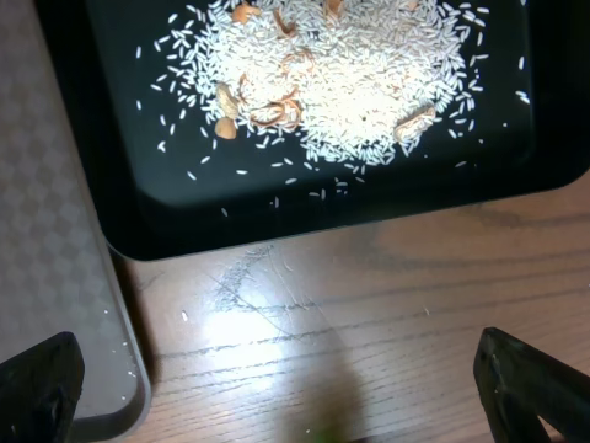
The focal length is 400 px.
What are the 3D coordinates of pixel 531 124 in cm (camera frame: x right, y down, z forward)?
(14.3, -5.8, 24.9)

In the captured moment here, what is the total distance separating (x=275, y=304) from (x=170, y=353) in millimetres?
87

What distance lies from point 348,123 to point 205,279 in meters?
0.14

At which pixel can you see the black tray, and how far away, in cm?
[526, 160], 25.2 cm

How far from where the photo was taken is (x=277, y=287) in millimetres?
274

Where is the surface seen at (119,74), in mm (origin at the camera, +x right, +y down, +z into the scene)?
(-108, -90, 238)

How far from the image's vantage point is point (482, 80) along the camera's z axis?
24.1 cm

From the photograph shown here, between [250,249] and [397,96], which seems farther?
[250,249]

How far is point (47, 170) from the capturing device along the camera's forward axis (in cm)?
25.1

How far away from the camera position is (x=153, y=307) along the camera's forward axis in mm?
277

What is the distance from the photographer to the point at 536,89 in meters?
0.24

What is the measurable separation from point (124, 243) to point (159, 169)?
5.3 centimetres

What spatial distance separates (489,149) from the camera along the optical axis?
25.2 centimetres

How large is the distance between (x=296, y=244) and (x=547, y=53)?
18.2cm

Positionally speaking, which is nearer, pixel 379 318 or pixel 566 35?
pixel 566 35

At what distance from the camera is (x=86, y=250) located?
0.26 metres

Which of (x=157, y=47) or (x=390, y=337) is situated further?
(x=390, y=337)

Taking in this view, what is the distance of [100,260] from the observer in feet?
0.87
